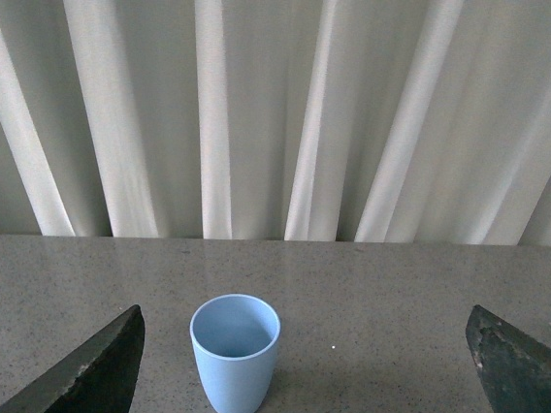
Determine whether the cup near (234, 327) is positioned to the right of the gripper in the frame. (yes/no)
No
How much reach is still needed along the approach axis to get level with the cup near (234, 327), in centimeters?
About 21.5 centimeters
